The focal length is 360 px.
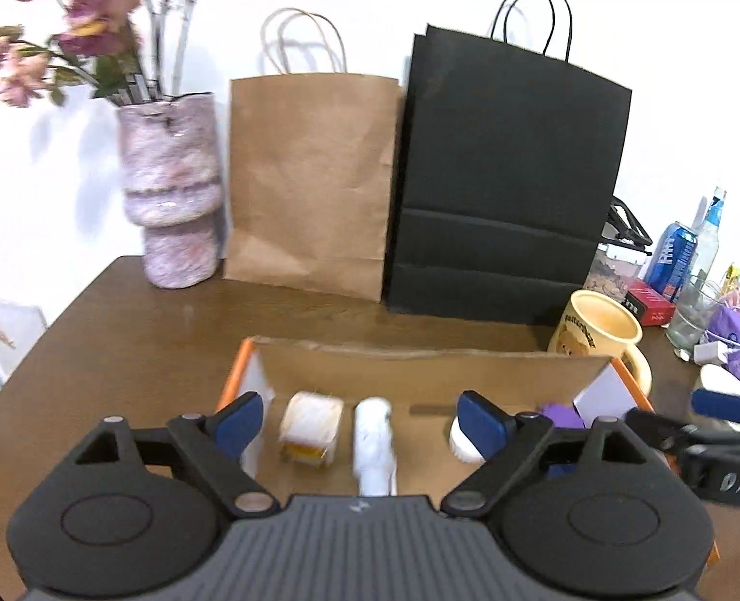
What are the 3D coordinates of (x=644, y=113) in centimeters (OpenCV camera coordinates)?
(42.0, -28.8, 37.6)

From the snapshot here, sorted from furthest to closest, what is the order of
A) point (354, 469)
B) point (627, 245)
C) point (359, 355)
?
1. point (627, 245)
2. point (359, 355)
3. point (354, 469)

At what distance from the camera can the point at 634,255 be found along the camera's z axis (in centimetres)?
38.8

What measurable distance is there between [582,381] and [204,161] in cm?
46.7

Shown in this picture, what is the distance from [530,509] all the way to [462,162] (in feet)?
1.143

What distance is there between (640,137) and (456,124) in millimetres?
349

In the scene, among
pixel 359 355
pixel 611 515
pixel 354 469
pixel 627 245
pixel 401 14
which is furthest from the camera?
pixel 627 245

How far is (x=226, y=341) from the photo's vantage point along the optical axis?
357 millimetres

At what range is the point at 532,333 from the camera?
1.401 ft

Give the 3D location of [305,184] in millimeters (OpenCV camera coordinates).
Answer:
(-74, -134, 397)

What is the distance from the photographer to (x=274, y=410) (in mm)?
286

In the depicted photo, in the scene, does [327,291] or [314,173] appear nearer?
[314,173]

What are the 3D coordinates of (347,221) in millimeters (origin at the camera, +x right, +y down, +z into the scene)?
(-25, -92, 409)

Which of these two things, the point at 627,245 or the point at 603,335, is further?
the point at 627,245

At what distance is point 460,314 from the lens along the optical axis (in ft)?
1.426

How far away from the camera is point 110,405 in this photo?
0.859 feet

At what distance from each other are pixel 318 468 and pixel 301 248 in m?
0.265

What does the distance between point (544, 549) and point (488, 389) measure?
0.892 feet

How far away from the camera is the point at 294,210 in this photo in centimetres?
41.1

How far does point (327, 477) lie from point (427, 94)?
0.351m

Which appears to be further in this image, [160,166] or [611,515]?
[160,166]

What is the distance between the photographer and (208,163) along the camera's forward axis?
0.369m

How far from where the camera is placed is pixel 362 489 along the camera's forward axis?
0.223 metres
